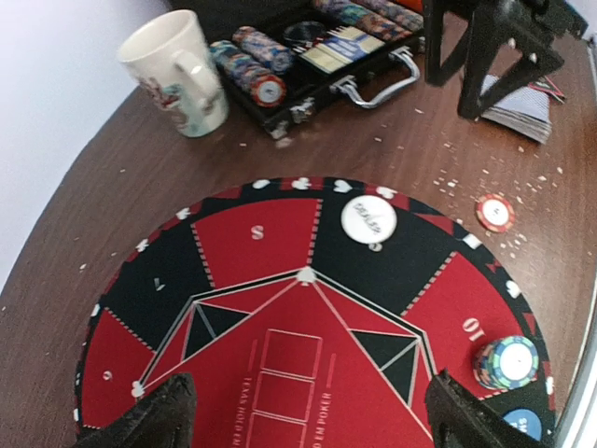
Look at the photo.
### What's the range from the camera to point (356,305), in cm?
25.3 centimetres

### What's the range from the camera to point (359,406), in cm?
22.0 centimetres

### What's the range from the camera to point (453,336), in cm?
22.8 centimetres

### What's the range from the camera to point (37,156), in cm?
35.5 centimetres

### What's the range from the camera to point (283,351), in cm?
24.7 centimetres

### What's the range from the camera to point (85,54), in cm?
35.5 centimetres

